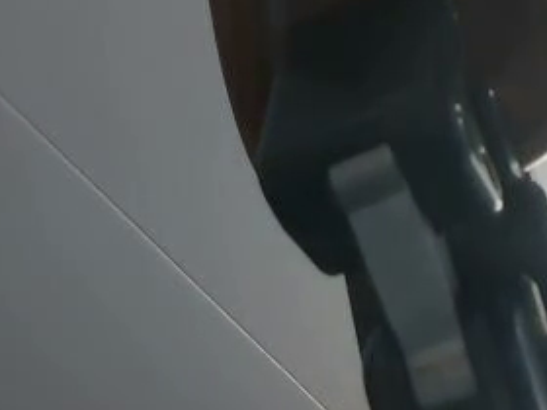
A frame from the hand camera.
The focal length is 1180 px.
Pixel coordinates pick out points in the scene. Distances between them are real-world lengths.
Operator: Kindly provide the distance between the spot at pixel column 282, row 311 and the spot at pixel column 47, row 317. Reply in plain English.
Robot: They're about 9.0 inches apart.
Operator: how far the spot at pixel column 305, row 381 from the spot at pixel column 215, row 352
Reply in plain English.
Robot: About 4.3 inches, straight-line.
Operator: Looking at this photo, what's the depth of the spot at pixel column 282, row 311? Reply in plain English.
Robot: 46.2 inches, roughly.
